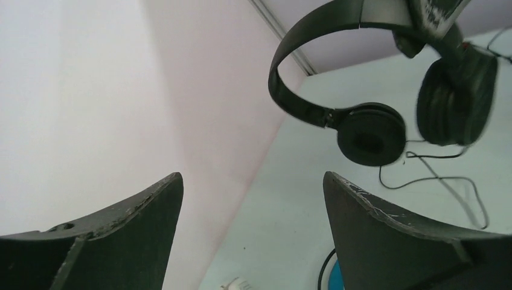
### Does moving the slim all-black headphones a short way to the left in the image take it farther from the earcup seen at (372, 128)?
no

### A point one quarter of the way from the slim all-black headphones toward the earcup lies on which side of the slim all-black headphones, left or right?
left

